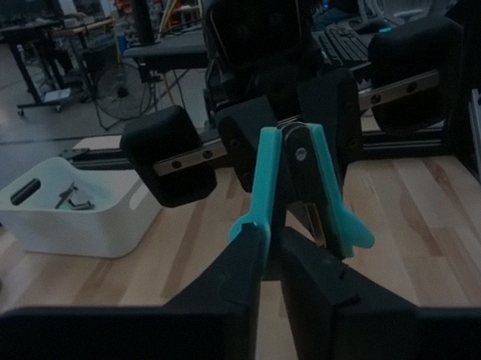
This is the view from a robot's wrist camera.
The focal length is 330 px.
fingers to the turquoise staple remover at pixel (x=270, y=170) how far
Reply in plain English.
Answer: My estimate: 0.024 m.
